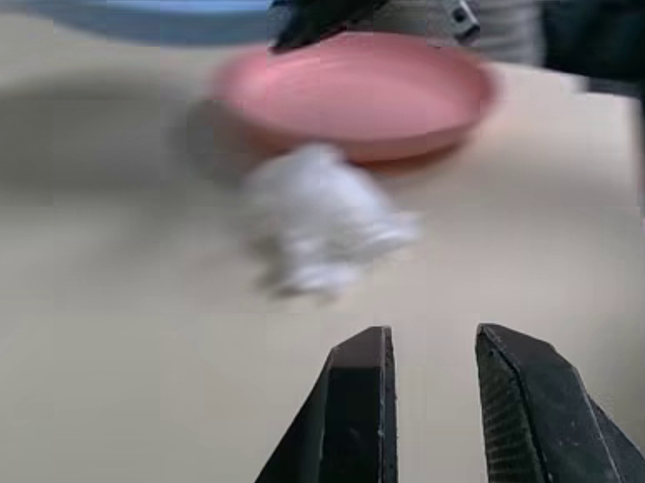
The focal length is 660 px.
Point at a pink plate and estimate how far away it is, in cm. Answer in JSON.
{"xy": [382, 95], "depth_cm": 46.3}
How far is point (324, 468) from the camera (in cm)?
6.6
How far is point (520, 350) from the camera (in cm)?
8.1
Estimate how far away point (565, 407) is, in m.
0.071
